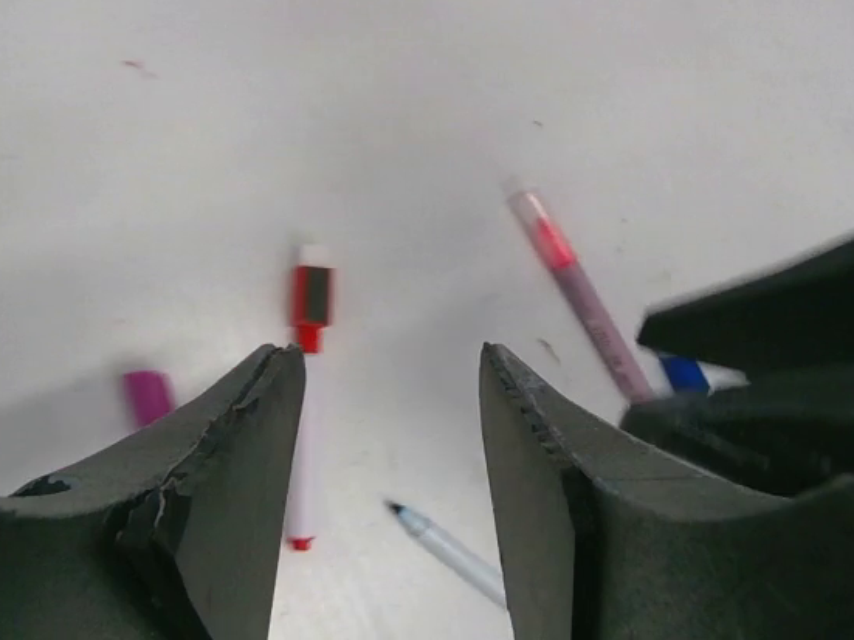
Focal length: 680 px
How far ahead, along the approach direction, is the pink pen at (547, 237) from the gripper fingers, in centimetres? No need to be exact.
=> Approx. 14 cm.
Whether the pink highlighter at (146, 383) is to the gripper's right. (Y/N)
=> N
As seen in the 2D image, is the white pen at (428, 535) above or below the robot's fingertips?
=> In the 2D image, the white pen at (428, 535) is below the robot's fingertips.
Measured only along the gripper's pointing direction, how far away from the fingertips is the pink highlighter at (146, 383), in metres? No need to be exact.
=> The pink highlighter at (146, 383): 0.04 m.
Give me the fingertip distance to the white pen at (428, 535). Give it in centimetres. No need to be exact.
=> Distance is 15 cm.
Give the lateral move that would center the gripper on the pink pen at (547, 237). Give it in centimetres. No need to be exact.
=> 7 cm right, approximately.
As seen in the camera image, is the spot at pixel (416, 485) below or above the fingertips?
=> The spot at pixel (416, 485) appears below the fingertips in the camera image.
